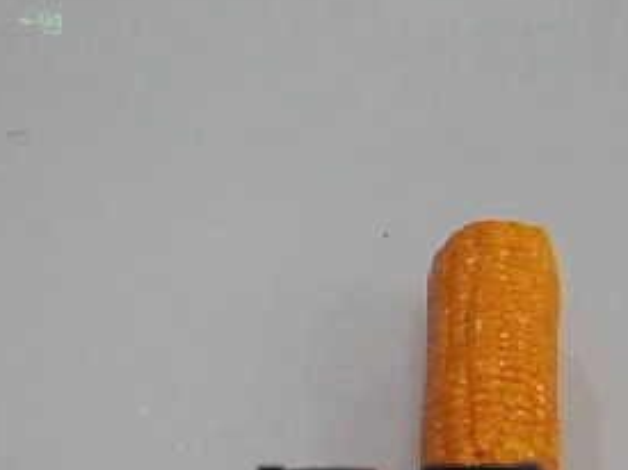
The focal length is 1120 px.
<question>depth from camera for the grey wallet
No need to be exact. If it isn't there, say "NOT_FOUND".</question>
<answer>NOT_FOUND</answer>
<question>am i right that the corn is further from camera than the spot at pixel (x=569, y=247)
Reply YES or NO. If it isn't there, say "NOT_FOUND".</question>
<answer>NO.</answer>
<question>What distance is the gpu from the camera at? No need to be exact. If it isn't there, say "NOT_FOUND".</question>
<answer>NOT_FOUND</answer>
